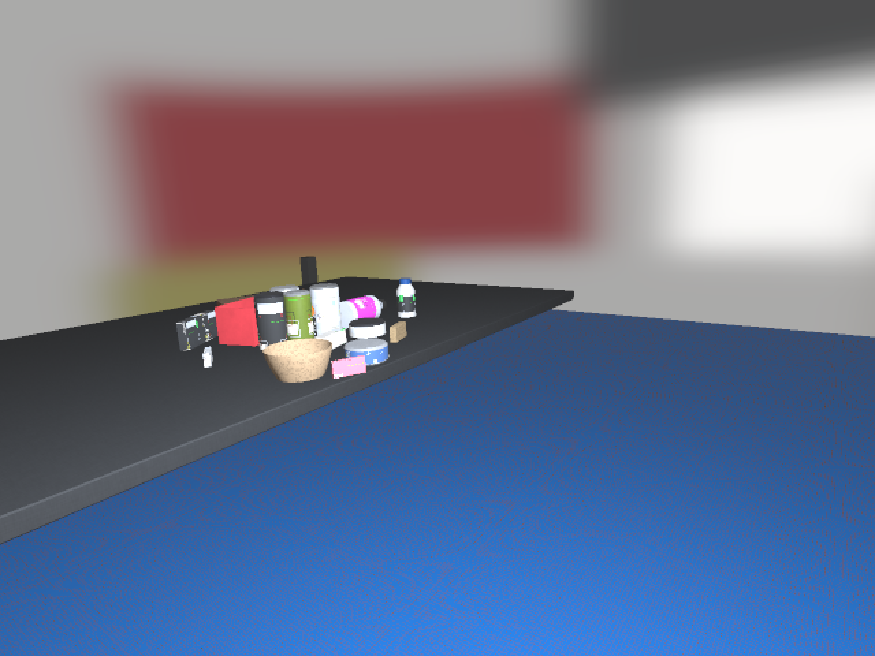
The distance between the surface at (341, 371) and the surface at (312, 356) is 2.3 in.
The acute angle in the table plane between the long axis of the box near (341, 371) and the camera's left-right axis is 29 deg.
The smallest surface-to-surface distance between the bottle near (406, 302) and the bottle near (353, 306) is 1.2 in.
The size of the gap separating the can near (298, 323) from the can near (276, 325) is 1.7 in.
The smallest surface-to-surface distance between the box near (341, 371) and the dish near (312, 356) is 0.5 in.
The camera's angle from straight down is 77 deg.
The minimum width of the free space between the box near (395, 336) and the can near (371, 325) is 1.4 in.
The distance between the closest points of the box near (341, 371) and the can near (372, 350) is 1.1 in.
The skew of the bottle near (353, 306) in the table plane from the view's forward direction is 34 deg.
